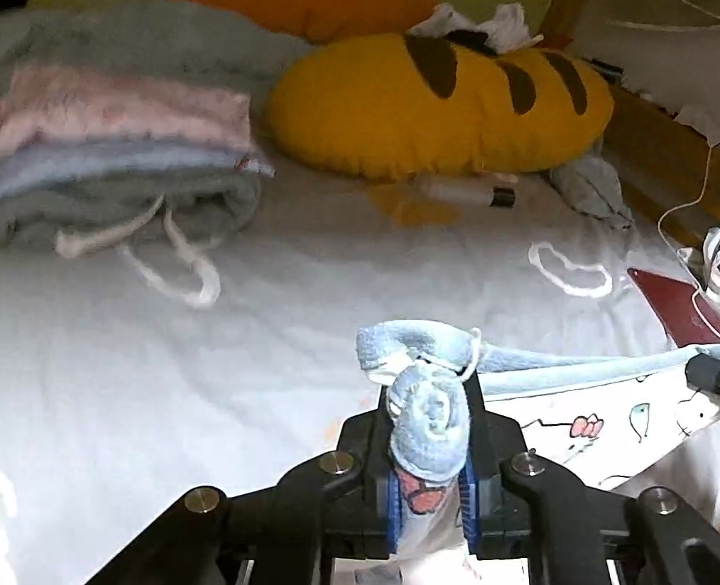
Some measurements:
What's the length of the vector from the point at (123,235) to the point at (132,208)?
1) 1.3 centimetres
2) 11.8 centimetres
3) 2.7 centimetres
4) 5.7 centimetres
Answer:
3
Tell me the distance between the camera and the point at (274,3).
1) 49.7 centimetres
2) 72.2 centimetres
3) 34.2 centimetres
Answer:
2
If I'm looking through this camera, how far away is the point at (132,208)?
1) 38.0 centimetres
2) 17.8 centimetres
3) 3.9 centimetres
4) 8.3 centimetres
Answer:
1
Tell me the distance between the camera and the point at (123,235).
1) 172.5 centimetres
2) 37.7 centimetres
3) 80.6 centimetres
Answer:
2
